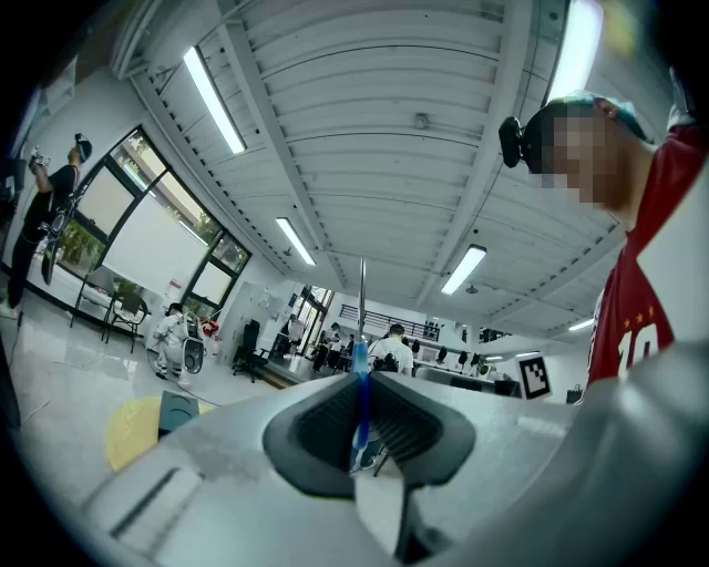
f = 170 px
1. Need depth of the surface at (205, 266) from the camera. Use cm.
I'd say 269.4 centimeters.
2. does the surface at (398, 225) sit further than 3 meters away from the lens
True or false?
False.
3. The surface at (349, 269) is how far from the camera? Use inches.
Maybe 146.3 inches.
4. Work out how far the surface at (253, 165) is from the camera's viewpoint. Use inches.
The surface at (253, 165) sits about 68.5 inches away.
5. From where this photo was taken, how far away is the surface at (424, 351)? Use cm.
Maybe 386.0 centimeters.
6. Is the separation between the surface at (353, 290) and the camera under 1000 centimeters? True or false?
True.
